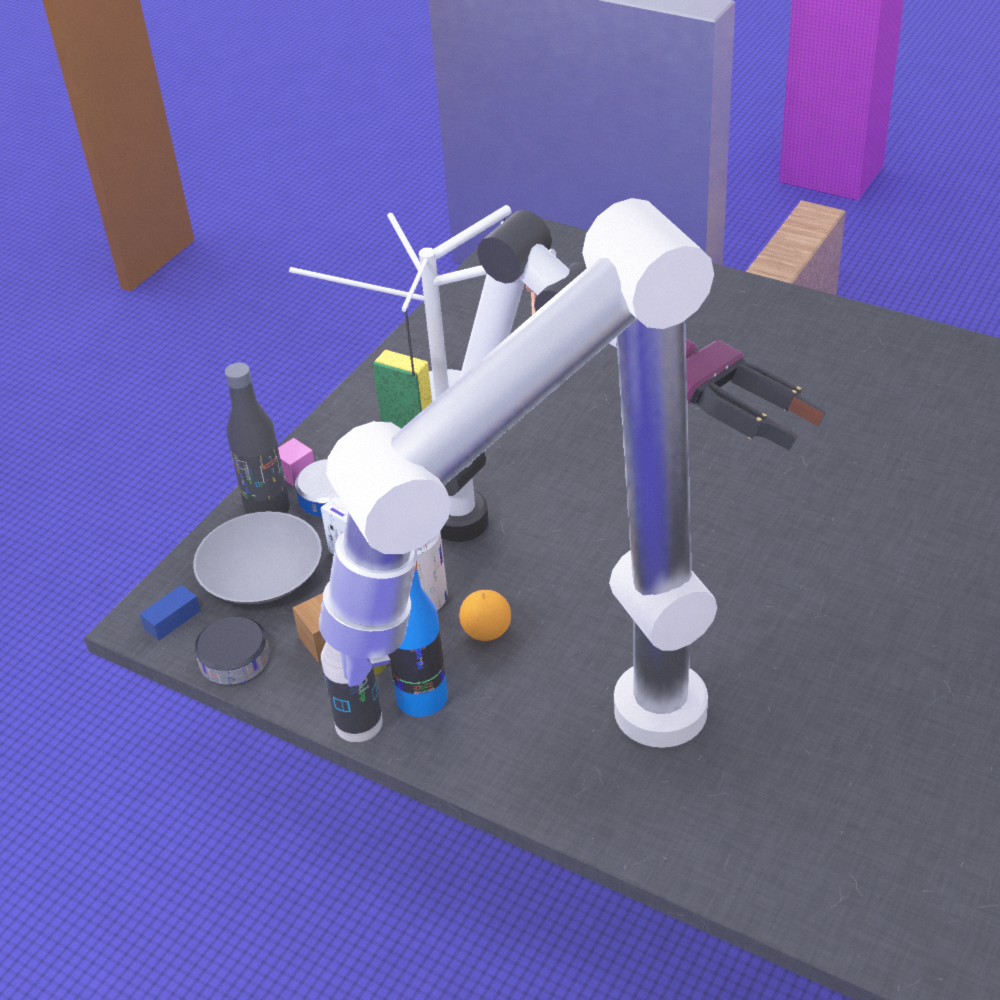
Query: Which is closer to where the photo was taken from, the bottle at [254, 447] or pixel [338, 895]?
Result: bottle at [254, 447]
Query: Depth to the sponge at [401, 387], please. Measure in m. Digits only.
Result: 2.00
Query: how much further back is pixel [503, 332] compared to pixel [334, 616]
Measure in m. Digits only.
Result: 0.32
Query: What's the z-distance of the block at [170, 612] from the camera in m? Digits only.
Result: 1.87
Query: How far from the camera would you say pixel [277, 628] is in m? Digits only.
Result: 1.87
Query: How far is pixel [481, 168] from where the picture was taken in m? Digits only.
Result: 3.43
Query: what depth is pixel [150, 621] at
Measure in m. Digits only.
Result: 1.86
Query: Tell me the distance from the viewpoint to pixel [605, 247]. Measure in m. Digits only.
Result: 1.30
